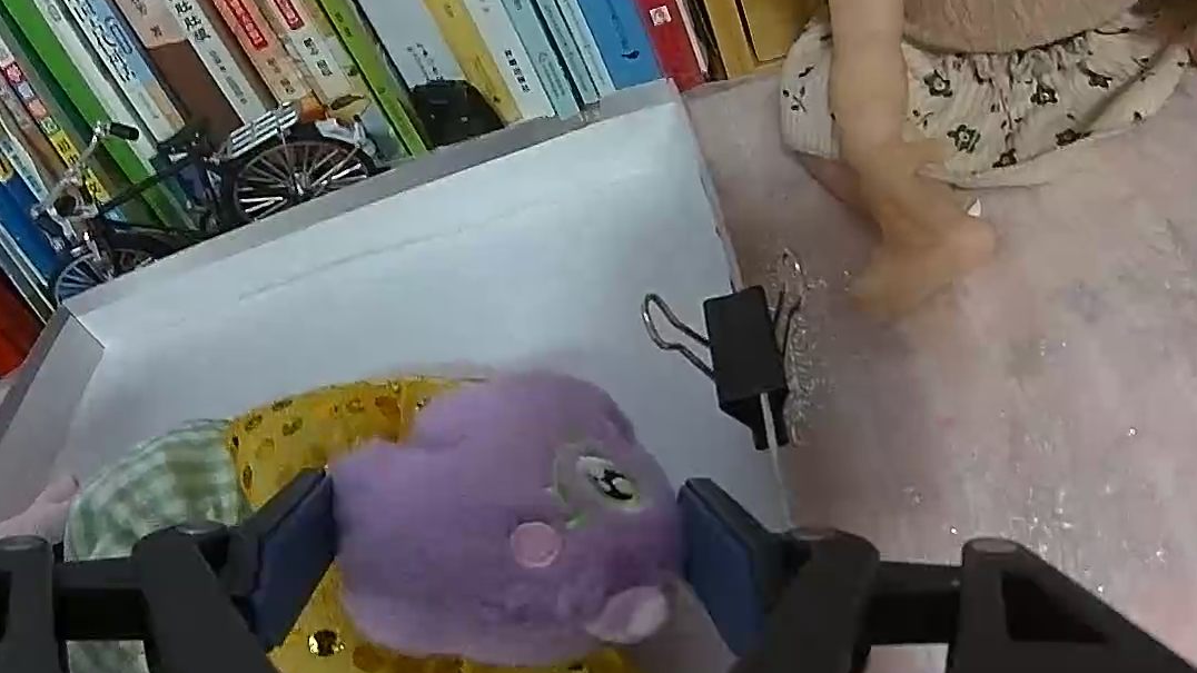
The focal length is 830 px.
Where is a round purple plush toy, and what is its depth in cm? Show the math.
Location: (517, 533)
Edges: (339, 548), (673, 497)
Size in the image = √((673 − 339)² + (548 − 497)²) = 338 px
True size ≈ 5.3 cm
Distance = focal length × true size / size in the image = 830 × 5.3 / 338 = 13.0 cm
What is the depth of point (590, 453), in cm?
13.6
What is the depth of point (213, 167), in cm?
36.2
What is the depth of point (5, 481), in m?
0.296
